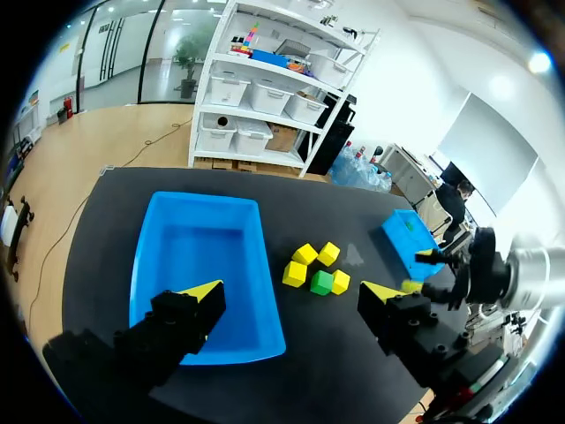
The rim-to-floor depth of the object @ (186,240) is 0.068m.
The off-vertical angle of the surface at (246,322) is 87 deg.
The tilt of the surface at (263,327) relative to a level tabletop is 88 deg.
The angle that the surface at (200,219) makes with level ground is 88 deg.
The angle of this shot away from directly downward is 48 deg.
